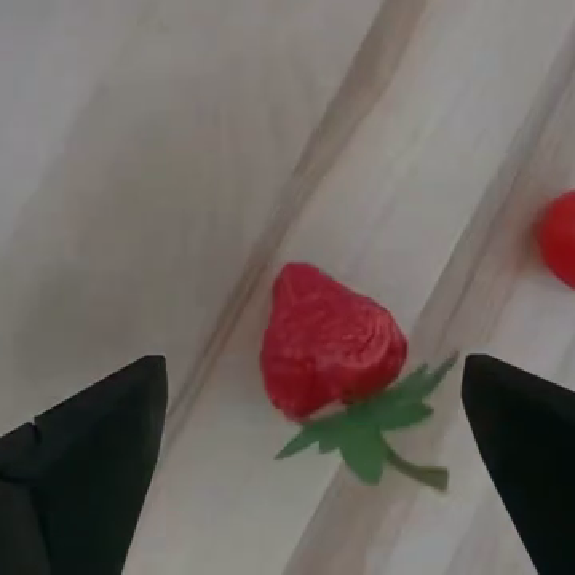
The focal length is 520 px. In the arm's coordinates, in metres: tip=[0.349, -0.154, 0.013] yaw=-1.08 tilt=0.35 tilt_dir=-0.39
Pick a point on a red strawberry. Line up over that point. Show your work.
Red strawberry: pixel (334, 344)
Where the gripper would land: (320, 382)
Error right in the image ≈ 0.002 m
Error up in the image ≈ 0.009 m
Image right, in the arm's axes = (cos(yaw), sin(yaw)) = (cos(-1.08), sin(-1.08)) = (0.471, -0.882)
Image up, in the arm's axes = (-sin(yaw), cos(yaw)) = (0.882, 0.471)
Move = error right × image right + error up × image up = 0.002 × (0.471, -0.882) + 0.009 × (0.882, 0.471) = (0.009, 0.002) m
New position = tip + move = (0.349, -0.154) + (0.009, 0.002) = (0.358, -0.152) m
Distance to move = √(0.009² + 0.002²) = 0.009 m
Already lined up (within 0.02 m)? 0.009 < 0.02, so yes
